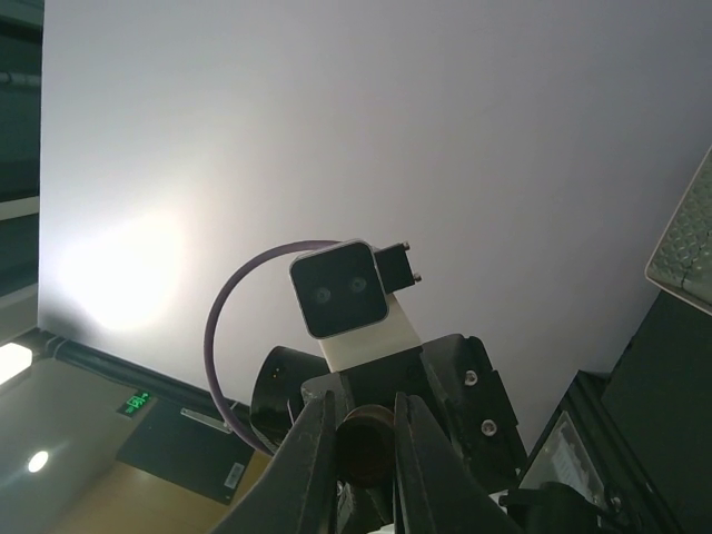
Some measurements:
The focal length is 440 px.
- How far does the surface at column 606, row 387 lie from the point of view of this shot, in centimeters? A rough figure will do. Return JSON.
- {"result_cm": 59}
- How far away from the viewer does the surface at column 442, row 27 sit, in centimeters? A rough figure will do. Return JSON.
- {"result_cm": 56}
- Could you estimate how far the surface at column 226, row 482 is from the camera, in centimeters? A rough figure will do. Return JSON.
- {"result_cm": 81}
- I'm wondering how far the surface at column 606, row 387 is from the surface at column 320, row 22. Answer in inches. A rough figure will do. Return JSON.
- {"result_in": 25}
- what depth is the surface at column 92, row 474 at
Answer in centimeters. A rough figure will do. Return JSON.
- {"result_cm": 309}
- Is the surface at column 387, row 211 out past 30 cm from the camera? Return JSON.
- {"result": true}
